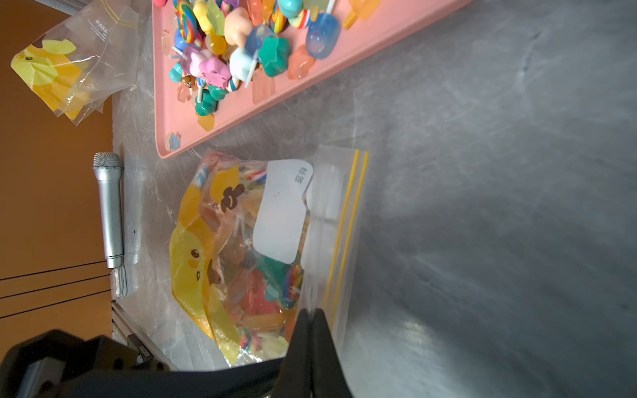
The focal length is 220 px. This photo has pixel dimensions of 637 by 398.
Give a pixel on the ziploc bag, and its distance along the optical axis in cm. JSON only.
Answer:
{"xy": [275, 214], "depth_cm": 13.5}

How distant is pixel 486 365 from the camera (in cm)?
9.0

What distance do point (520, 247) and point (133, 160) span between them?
0.57 metres

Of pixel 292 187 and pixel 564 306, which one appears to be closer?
pixel 564 306

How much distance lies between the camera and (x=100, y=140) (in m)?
0.57

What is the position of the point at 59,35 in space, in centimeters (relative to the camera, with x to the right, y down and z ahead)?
(-39.3, -23.0, 34.6)

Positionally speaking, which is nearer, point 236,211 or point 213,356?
point 236,211

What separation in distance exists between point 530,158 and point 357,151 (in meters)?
0.07

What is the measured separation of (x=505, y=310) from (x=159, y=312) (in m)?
0.43

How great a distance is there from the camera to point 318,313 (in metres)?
0.09

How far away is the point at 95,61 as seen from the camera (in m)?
0.36

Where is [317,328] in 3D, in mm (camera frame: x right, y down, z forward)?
(2, 45, 81)

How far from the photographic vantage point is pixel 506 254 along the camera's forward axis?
0.283ft

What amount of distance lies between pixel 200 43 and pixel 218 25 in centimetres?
3.5

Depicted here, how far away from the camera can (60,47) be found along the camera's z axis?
1.128 feet

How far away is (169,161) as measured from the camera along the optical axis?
31.7 centimetres

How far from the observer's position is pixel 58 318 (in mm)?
526

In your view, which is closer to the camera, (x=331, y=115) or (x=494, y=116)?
(x=494, y=116)
